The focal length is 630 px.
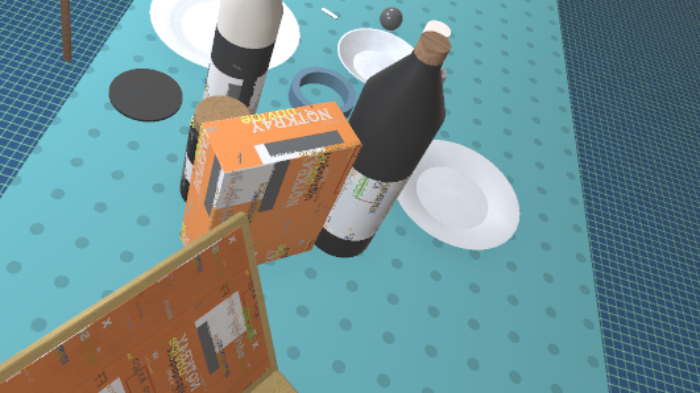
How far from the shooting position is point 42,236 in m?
0.682

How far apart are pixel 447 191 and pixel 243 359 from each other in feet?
1.357

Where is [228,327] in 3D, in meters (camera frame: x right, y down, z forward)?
(-0.114, 0.122, 0.588)

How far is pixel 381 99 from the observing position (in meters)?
0.613

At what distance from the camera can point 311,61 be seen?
0.999 m

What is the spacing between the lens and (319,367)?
697mm

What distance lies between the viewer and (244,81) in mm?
787

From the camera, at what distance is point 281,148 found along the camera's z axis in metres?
0.597

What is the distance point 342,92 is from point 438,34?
384mm

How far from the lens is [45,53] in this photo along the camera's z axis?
6.620 ft

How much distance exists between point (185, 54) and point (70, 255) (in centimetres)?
35.2

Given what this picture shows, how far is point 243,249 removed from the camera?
572mm

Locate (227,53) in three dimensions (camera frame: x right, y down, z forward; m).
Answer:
(-0.150, -0.175, 0.756)
